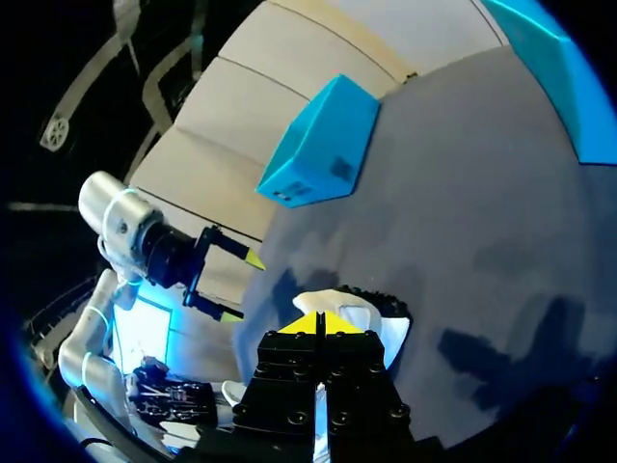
> I'm trying to figure out if pixel (460, 353) or pixel (170, 214) is closer to the camera. Which? Use a full sentence.
Of pixel (460, 353) and pixel (170, 214), the shallower in depth is pixel (460, 353).
> I'm trying to figure out if the shoe near (371, 309) or pixel (339, 137) is closer to the camera. Which? Use a full sentence.
Of the shoe near (371, 309) and pixel (339, 137), the shallower in depth is the shoe near (371, 309).
> I'm trying to figure out if pixel (444, 384) or pixel (249, 346) is closer to the camera. Which? Use a full sentence.
Of pixel (444, 384) and pixel (249, 346), the shallower in depth is pixel (444, 384).
